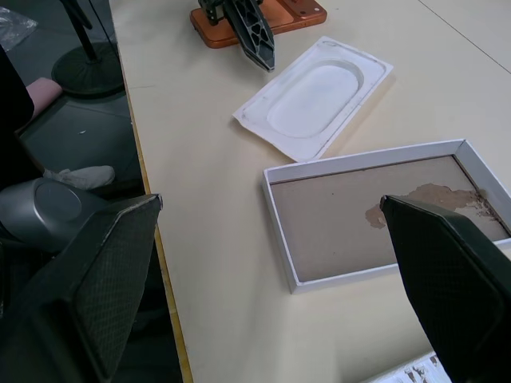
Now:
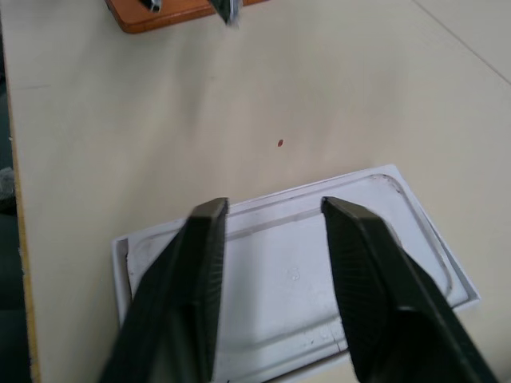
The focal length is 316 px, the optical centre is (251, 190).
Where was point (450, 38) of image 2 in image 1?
[479, 56]
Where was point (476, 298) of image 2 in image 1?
hidden
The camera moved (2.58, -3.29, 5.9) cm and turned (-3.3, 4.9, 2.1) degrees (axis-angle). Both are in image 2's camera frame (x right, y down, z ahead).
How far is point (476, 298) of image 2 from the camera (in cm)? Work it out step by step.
In image 1: hidden, so can't triangulate
Estimated depth ≈ 17.5 cm
